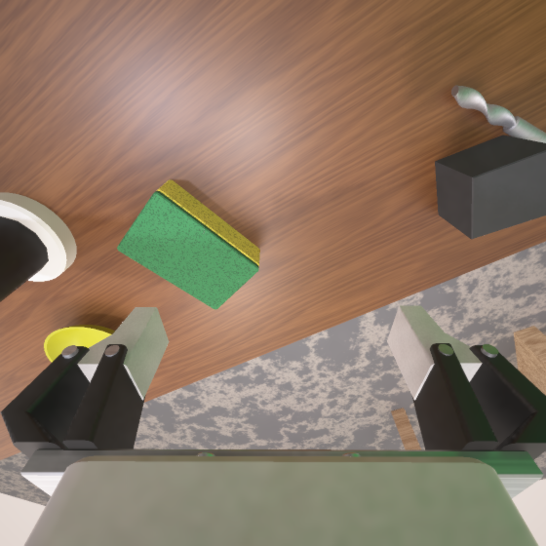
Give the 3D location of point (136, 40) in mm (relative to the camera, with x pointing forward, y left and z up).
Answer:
(187, 96, 164)

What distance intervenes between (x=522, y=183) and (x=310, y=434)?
8.435 feet

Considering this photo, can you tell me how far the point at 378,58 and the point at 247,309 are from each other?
26.8 cm

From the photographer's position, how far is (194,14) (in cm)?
17.9

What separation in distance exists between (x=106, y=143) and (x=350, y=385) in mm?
2025

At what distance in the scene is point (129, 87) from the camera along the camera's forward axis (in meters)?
0.202

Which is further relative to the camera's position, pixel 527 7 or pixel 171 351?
pixel 171 351

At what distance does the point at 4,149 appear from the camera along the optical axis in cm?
22.6

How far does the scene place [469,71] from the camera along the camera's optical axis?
198 millimetres

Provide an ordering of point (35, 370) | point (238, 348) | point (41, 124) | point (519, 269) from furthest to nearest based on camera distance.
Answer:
point (519, 269) → point (35, 370) → point (238, 348) → point (41, 124)

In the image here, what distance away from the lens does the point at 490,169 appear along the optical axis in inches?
7.41

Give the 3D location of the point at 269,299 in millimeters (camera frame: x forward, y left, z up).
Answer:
(322, 4, -33)

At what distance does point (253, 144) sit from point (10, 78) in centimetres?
18.5

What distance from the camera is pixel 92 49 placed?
0.620 feet

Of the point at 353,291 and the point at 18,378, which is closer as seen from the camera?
the point at 353,291

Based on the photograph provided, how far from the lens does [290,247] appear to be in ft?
0.922

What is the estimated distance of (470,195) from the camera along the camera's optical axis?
0.652 ft
